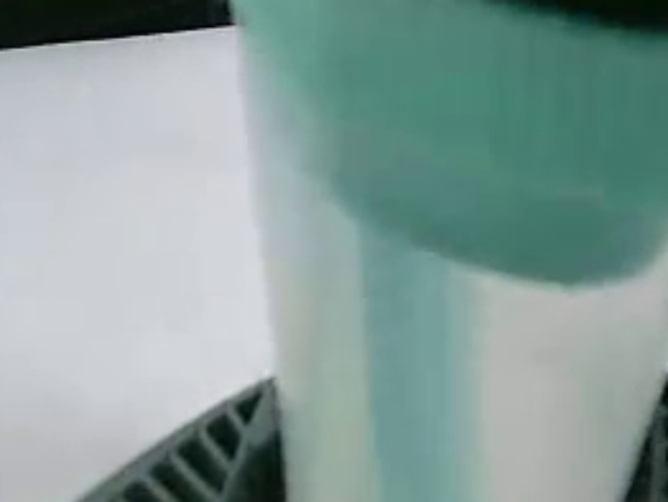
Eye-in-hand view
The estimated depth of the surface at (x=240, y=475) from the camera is 114 millimetres.
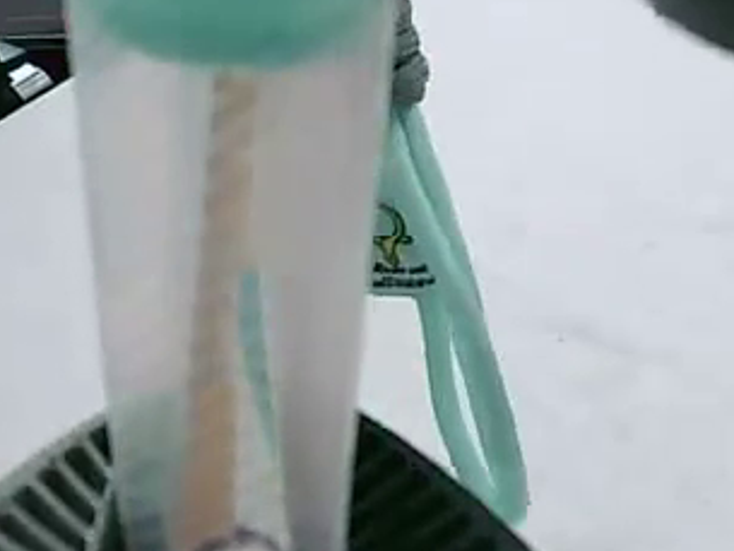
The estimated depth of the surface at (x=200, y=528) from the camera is 104 millimetres.
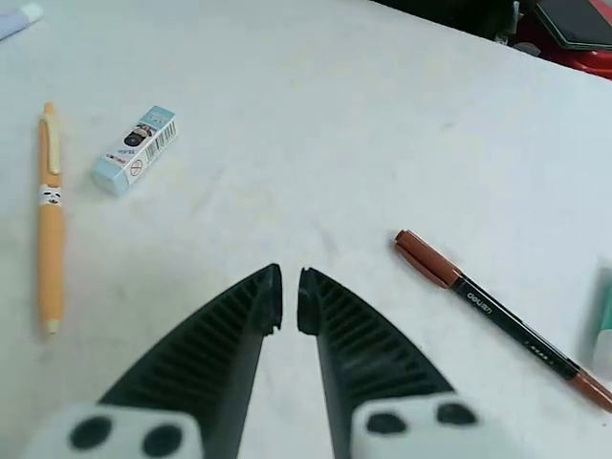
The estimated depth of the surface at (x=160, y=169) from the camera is 262 millimetres.
